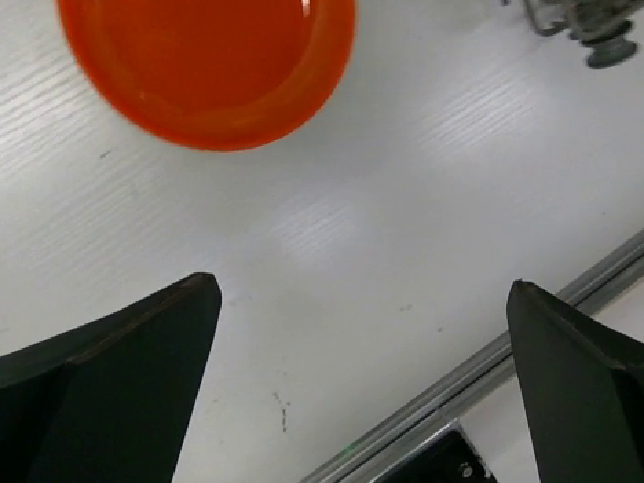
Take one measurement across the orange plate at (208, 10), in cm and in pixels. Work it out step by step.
Actual size ~ 14.9 cm
Edges: (62, 22), (354, 22)
Size in the image = 354 - 62 = 292 px
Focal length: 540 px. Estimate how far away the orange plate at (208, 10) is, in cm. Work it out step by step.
Depth = focal length * actual size / size in the image = 540 * 14.9 / 292 = 27.6 cm
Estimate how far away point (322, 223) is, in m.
0.37
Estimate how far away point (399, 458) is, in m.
0.47
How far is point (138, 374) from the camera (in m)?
0.10
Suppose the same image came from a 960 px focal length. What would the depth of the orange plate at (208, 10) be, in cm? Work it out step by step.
Depth = focal length * actual size / size in the image = 960 * 14.9 / 292 = 49.0 cm
